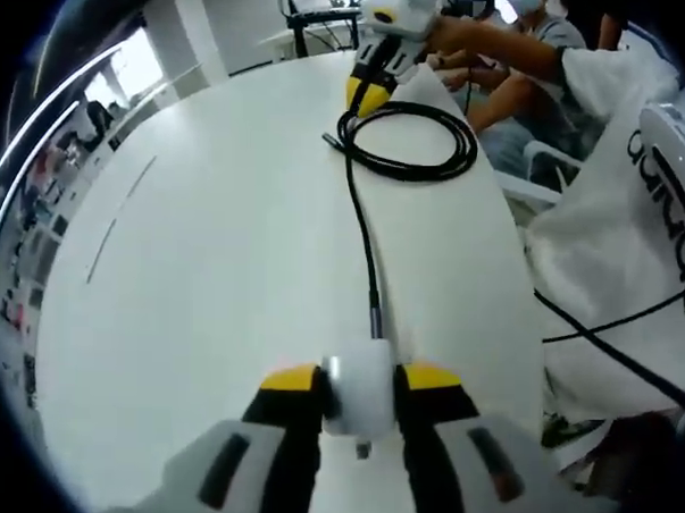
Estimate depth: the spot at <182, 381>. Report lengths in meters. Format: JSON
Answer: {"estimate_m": 0.142}
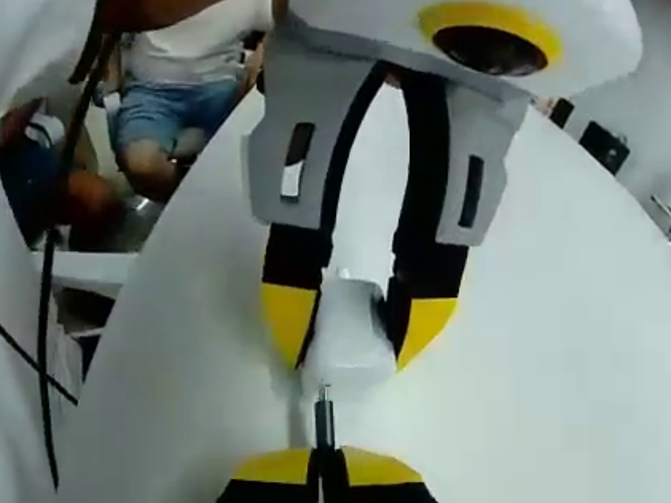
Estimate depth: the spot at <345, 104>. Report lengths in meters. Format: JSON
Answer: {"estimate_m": 0.098}
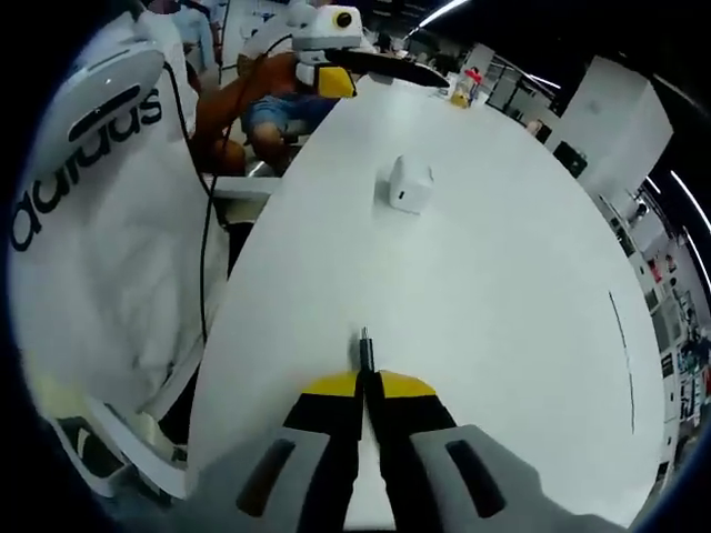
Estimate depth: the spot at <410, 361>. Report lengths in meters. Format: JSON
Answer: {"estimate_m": 0.140}
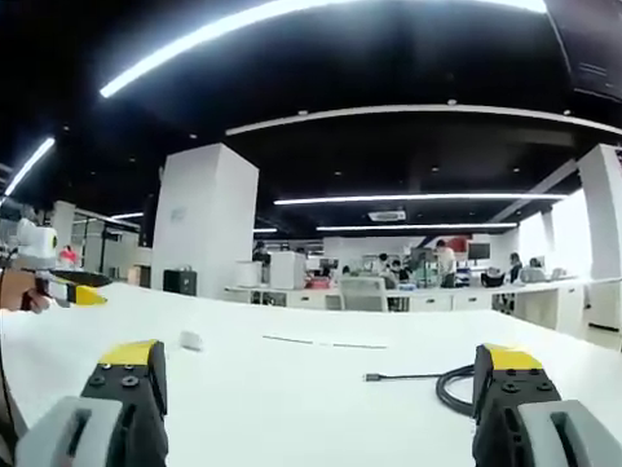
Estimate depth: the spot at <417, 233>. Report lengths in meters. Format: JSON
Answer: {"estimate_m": 5.433}
